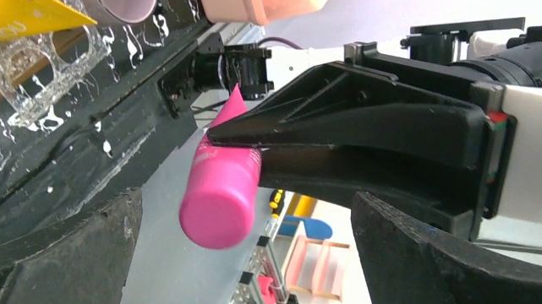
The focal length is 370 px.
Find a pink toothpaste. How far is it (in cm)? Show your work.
Location: (218, 200)
Edges: (187, 186), (254, 204)
Size in the image = √((254 - 187)² + (204 - 186)²) = 69 px
True size ≈ 2.6 cm
Distance from the camera = focal length · true size / size in the image = 370 · 2.6 / 69 = 13.9 cm
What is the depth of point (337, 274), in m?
2.396
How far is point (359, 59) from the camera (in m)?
0.199
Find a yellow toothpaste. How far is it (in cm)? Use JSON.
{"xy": [13, 12], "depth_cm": 21.3}
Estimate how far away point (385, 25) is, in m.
0.741
